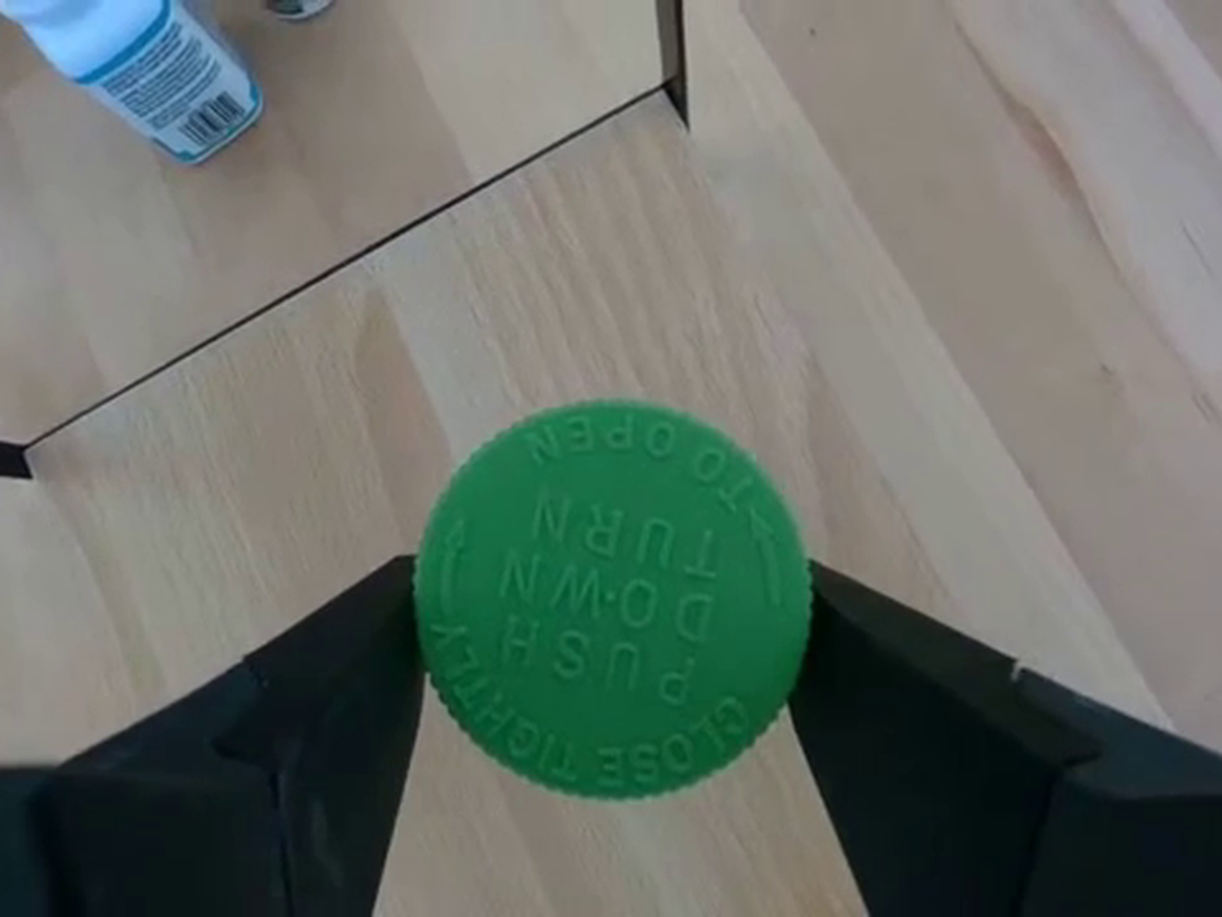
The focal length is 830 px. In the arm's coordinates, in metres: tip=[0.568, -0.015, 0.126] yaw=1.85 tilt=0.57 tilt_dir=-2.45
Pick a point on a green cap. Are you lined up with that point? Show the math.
Green cap: pixel (614, 584)
Where the gripper would land: (613, 597)
Gap right in the image ~ 0.004 m
Gap up in the image ~ 0.002 m
Image right, in the arm's axes = (cos(yaw), sin(yaw)) = (cos(1.85), sin(1.85)) = (-0.276, 0.961)
Image up, in the arm's axes = (-sin(yaw), cos(yaw)) = (-0.961, -0.276)
Move = gap right * image right + gap up * image up = 0.004 * (-0.276, 0.961) + 0.002 * (-0.961, -0.276) = (-0.003, 0.003) m
Goal = tip + move = (0.568, -0.015) + (-0.003, 0.003) = (0.565, -0.012) m
Length of the move = sqrt((-0.003)**2 + 0.003**2) = 0.004 m
Lined up (within 0.02 m)? 0.004 < 0.02, so yes
